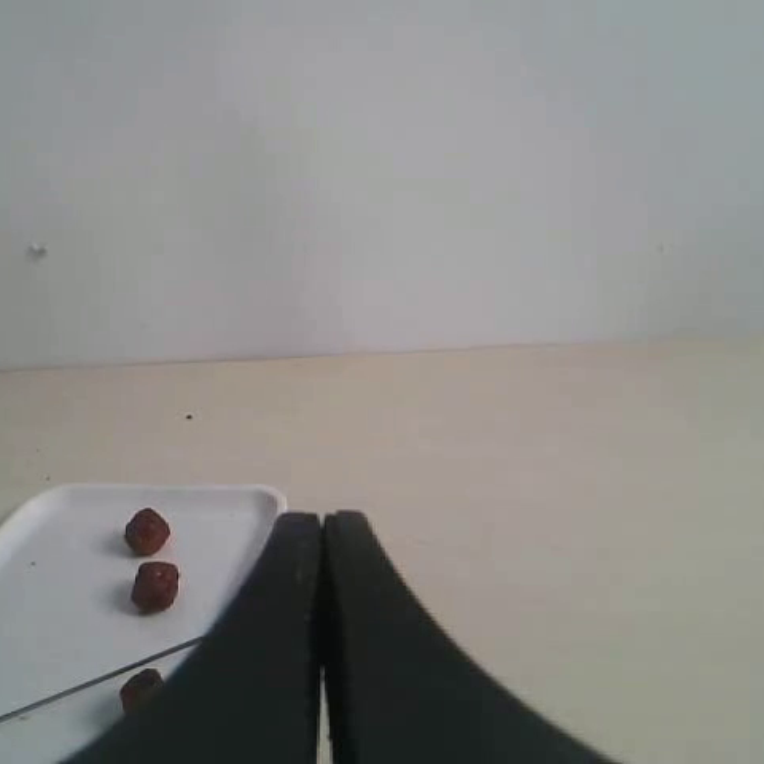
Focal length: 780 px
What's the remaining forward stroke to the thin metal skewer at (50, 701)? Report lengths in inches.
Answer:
8 in
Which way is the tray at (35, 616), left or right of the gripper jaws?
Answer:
left
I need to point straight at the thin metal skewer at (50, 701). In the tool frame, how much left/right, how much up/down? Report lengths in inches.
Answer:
left by 5 in, down by 8 in
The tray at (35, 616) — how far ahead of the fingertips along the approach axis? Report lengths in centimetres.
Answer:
25 cm
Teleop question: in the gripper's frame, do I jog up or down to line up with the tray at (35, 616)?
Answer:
down
